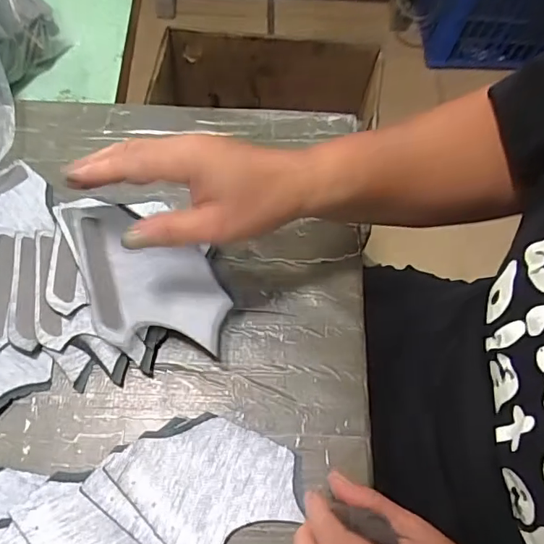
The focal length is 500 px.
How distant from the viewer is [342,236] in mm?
435

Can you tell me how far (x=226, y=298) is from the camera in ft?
1.257

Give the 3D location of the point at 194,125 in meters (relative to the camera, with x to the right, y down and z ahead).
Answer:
(-0.074, -0.130, 0.474)

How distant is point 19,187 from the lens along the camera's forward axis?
0.429 meters

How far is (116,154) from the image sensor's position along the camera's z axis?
1.040 feet

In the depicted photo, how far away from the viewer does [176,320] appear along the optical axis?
14.51 inches

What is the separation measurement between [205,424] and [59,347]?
0.424ft

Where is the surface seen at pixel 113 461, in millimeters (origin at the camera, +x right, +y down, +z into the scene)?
(-113, 135, 326)

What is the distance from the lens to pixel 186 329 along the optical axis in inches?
14.53

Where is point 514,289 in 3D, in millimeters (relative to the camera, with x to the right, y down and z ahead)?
(139, 13, 303)

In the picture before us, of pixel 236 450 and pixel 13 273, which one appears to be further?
pixel 13 273

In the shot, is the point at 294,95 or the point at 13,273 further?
the point at 294,95

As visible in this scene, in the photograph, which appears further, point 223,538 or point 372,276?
point 372,276

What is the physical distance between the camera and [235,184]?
1.009 feet

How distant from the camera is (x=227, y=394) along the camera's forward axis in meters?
0.371

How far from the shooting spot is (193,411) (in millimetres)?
365

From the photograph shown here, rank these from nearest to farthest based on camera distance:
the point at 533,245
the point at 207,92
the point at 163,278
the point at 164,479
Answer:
1. the point at 533,245
2. the point at 164,479
3. the point at 163,278
4. the point at 207,92

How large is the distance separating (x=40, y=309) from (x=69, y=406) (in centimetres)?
8.1

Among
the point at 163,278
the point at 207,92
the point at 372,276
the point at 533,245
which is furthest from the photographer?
the point at 207,92

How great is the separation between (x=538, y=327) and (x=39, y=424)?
338mm

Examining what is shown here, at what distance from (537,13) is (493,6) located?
13.3 cm

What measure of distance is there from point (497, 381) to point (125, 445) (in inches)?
10.05

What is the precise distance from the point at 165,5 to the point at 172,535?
1.817m
